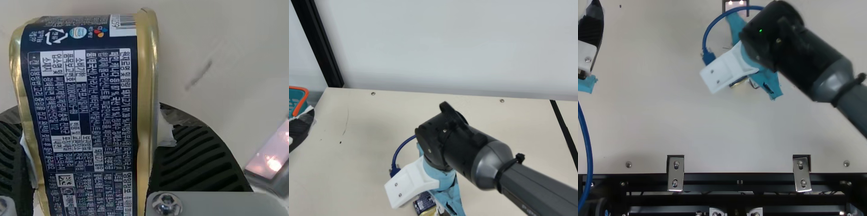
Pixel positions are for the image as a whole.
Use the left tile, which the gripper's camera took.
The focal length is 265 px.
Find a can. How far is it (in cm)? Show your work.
Location: (75, 90)
Endpoints: (21, 117), (157, 115)
Size in pixels = √((157 - 21)² + (117 - 115)²) = 136 px
Real size ≈ 4.5 cm
Distance from the camera = focal length × real size / size in pixels = 265 × 4.5 / 136 = 8.8 cm
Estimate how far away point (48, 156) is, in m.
0.094
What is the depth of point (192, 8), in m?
0.142
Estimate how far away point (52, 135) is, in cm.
9.0
